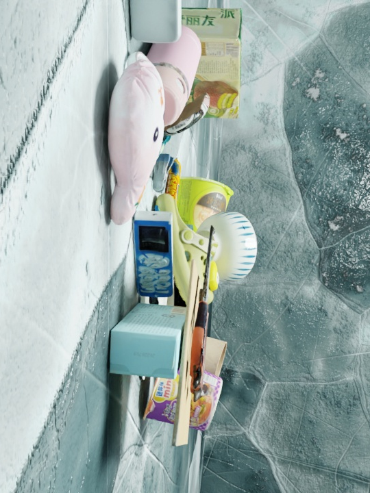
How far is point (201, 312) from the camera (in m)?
0.763
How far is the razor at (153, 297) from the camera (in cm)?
87.0
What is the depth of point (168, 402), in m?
0.910
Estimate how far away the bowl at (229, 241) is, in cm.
102.1
